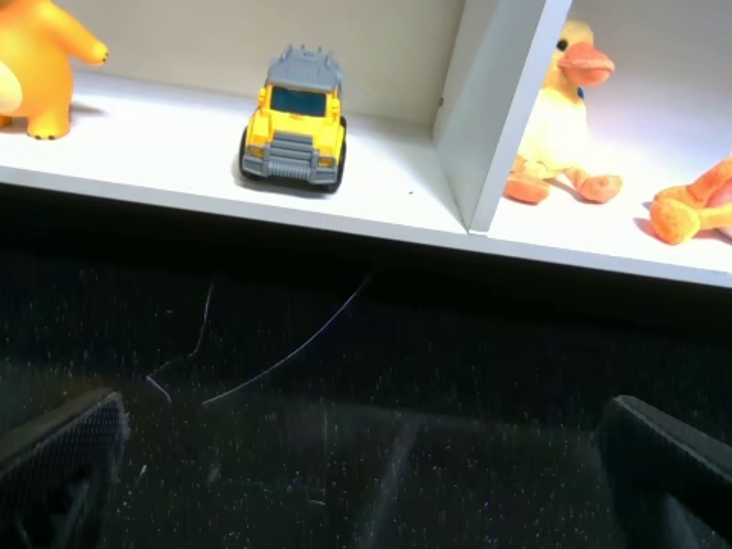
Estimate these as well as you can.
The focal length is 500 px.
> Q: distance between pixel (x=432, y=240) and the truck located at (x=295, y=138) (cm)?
10.0
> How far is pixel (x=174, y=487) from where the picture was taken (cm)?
23.0
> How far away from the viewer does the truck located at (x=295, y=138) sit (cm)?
27.6
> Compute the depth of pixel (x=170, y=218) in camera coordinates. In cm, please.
42.4
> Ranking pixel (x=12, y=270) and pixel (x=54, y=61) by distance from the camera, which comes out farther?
pixel (x=12, y=270)
